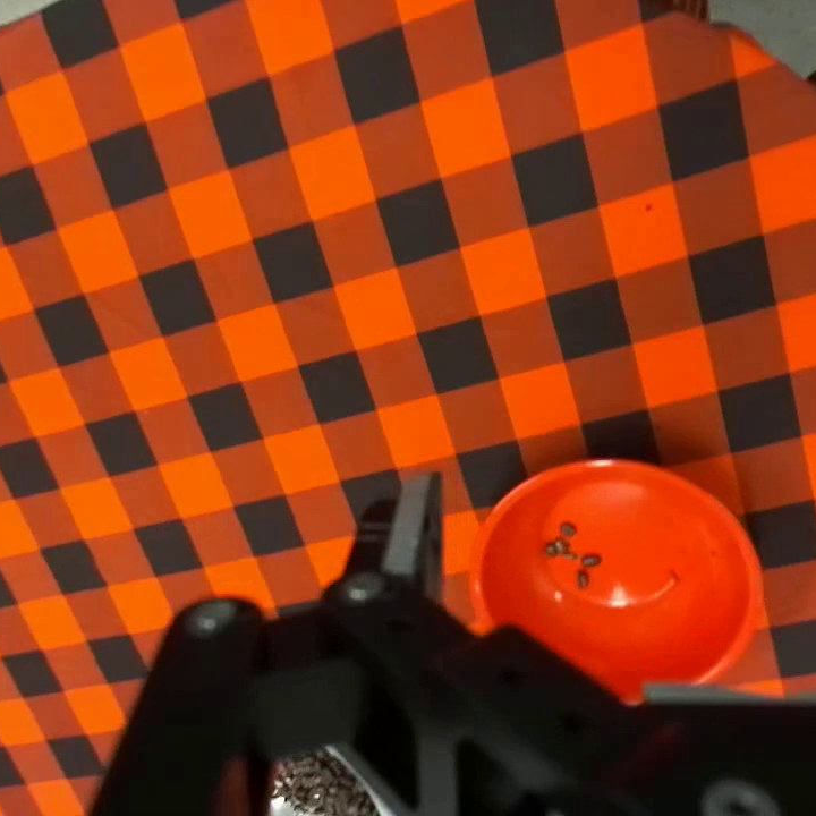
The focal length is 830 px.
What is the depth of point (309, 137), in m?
0.466
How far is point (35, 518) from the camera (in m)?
0.595
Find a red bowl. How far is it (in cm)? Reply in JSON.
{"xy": [653, 621], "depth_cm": 51.9}
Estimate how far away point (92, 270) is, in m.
0.517
